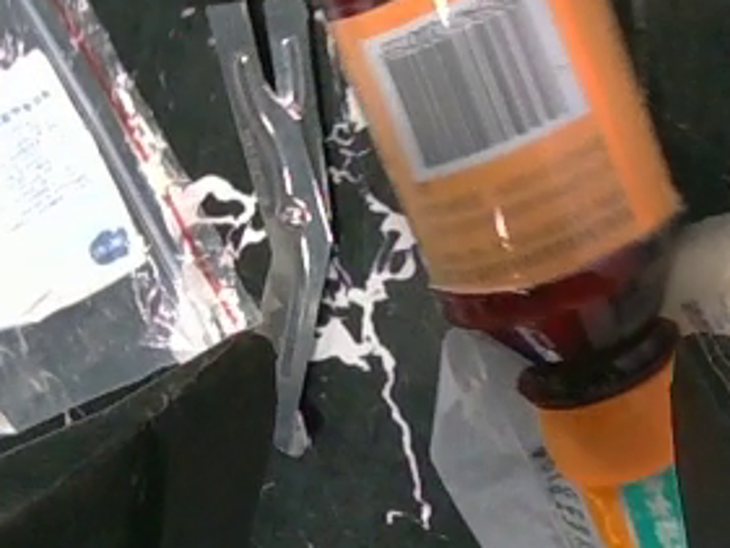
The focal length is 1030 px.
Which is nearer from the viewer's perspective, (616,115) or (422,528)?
(616,115)

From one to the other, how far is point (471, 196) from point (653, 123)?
4.9cm

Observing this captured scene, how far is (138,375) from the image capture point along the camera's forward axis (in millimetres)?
242

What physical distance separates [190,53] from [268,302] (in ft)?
0.176

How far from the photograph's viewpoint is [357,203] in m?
0.209

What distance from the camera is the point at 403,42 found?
0.146 meters

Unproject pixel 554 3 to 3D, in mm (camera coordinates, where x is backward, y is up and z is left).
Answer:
(-143, 39, -27)

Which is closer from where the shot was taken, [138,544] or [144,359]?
[138,544]

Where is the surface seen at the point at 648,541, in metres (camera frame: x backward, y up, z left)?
(-0.192, -0.052, -0.054)

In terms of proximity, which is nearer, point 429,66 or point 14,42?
point 429,66

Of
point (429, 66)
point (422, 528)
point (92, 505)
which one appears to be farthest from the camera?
point (422, 528)

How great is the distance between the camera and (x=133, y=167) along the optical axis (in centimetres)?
22.2

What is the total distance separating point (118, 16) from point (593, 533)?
0.462 ft

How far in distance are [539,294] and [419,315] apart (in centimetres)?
6.3

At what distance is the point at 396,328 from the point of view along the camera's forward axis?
216mm

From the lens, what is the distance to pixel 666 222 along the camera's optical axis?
15.4 centimetres

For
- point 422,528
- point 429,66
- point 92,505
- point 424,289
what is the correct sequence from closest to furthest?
point 92,505 → point 429,66 → point 424,289 → point 422,528

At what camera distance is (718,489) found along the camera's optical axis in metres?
0.114

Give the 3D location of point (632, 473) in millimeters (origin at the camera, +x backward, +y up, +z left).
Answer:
(-168, -34, -45)

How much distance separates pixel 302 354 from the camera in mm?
223

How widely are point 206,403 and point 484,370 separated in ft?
0.288

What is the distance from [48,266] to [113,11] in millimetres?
57

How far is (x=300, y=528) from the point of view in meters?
0.245
